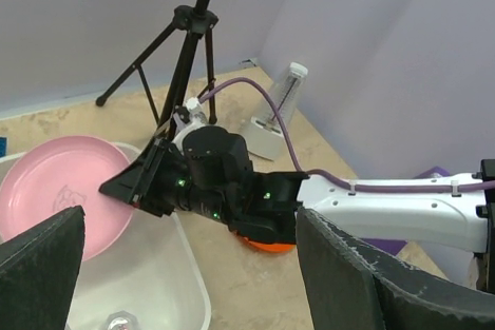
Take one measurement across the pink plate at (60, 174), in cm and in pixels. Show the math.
Physical span ≈ 18.8 cm
Opposite edges: (5, 178), (133, 209)
Span in pixels = √((133 - 5)² + (209 - 178)²) = 132 px
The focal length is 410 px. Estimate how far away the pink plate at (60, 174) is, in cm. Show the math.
Distance = focal length × physical span / span in pixels = 410 × 18.8 / 132 = 58.4 cm
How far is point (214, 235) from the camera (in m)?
0.735
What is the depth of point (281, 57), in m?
1.084
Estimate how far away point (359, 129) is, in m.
0.945
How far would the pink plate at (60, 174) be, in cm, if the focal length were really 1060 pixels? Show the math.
Distance = focal length × physical span / span in pixels = 1060 × 18.8 / 132 = 151.0 cm
